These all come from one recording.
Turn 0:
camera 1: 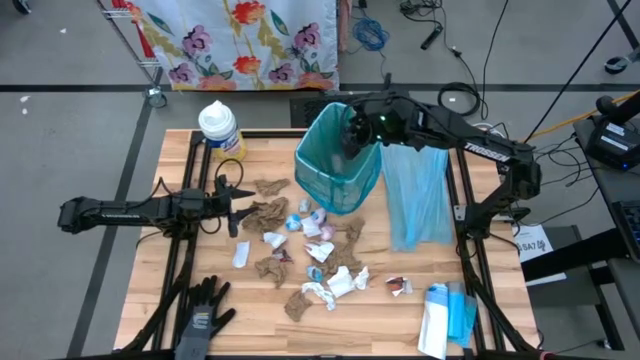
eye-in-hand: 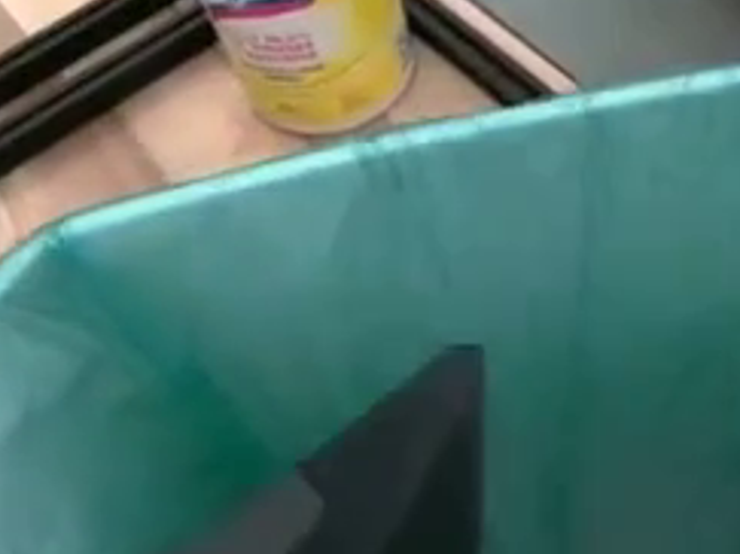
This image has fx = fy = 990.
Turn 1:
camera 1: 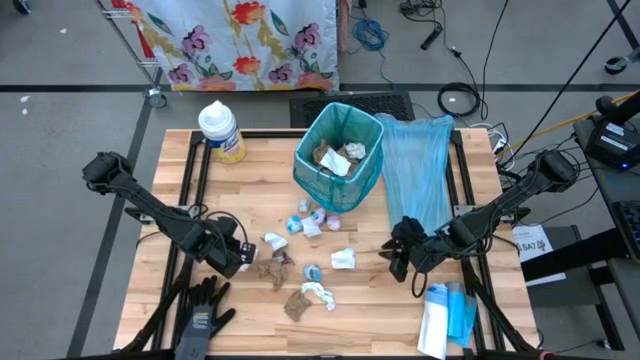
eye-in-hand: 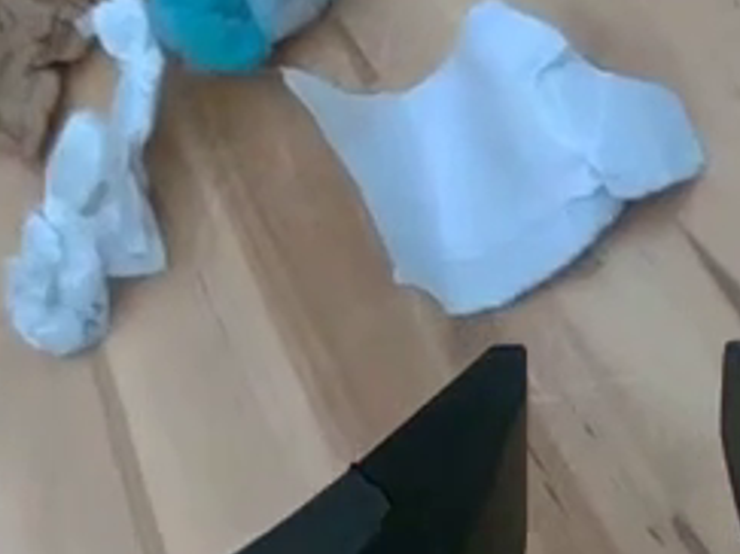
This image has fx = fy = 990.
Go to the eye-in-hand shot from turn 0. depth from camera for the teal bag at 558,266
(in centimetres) Roughly 23.3cm
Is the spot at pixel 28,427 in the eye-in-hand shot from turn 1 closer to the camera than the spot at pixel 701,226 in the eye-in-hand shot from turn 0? No
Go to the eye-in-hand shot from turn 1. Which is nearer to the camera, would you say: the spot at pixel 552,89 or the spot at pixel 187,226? The spot at pixel 552,89
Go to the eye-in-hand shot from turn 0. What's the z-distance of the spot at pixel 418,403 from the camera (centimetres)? Roughly 8.9cm
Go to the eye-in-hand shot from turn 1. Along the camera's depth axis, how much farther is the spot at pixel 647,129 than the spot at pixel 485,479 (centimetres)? Roughly 15.0cm
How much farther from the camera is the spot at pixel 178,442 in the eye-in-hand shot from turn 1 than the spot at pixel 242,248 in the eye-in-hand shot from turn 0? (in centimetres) 4.9cm
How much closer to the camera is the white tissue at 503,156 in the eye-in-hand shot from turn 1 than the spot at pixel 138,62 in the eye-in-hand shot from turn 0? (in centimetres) 39.8cm
